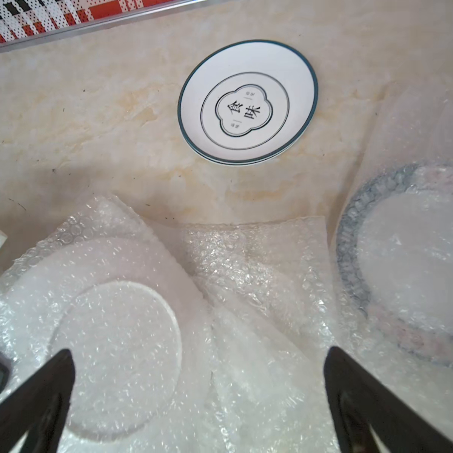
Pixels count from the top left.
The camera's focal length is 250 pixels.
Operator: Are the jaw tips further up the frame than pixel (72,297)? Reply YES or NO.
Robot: NO.
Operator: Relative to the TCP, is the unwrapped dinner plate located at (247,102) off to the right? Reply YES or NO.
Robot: YES
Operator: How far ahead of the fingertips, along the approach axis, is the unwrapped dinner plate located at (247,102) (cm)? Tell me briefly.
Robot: Roughly 32.1 centimetres.
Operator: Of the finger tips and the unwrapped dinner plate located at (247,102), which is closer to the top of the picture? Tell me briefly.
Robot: The unwrapped dinner plate located at (247,102) is closer to the top edge than the finger tips.
